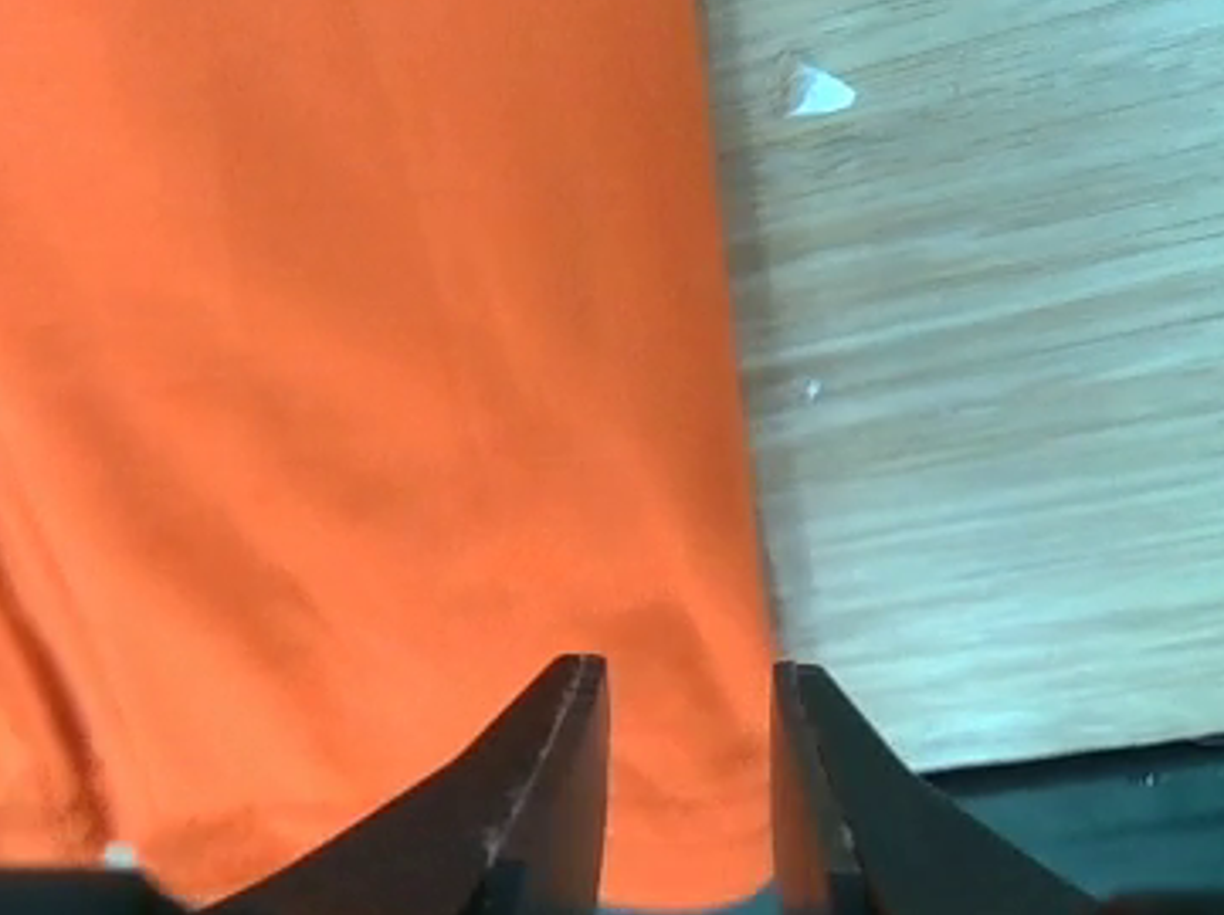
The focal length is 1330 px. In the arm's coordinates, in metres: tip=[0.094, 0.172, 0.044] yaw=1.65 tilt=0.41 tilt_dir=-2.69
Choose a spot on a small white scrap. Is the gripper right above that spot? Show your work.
Small white scrap: at (818, 93)
Going straight down, the gripper lands at: (729, 541)
Gap right in the image ≈ 0.010 m
Gap up in the image ≈ 0.059 m
Image right, in the arm's axes = (cos(yaw), sin(yaw)) = (cos(1.65), sin(1.65)) = (-0.079, 0.997)
Image up, in the arm's axes = (-sin(yaw), cos(yaw)) = (-0.997, -0.079)
Move = gap right · image right + gap up · image up = 0.010 · (-0.079, 0.997) + 0.059 · (-0.997, -0.079) = (-0.060, 0.005) m
New position = tip + move = (0.094, 0.172) + (-0.060, 0.005) = (0.034, 0.177) m
Distance to move = √((-0.060)² + 0.005²) = 0.060 m
Lined up (within 0.02 m)? 0.060 ≥ 0.02, so no
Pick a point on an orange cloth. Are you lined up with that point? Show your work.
Orange cloth: at (178, 306)
Going straight down, the gripper lands at: (729, 541)
Gap right in the image ≈ -0.075 m
Gap up in the image ≈ 0.029 m
Image right, in the arm's axes = (cos(yaw), sin(yaw)) = (cos(1.65), sin(1.65)) = (-0.079, 0.997)
Image up, in the arm's axes = (-sin(yaw), cos(yaw)) = (-0.997, -0.079)
Move = gap right · image right + gap up · image up = -0.075 · (-0.079, 0.997) + 0.029 · (-0.997, -0.079) = (-0.023, -0.077) m
New position = tip + move = (0.094, 0.172) + (-0.023, -0.077) = (0.071, 0.095) m
Distance to move = √((-0.023)² + (-0.077)²) = 0.080 m
Lined up (within 0.02 m)? 0.080 ≥ 0.02, so no
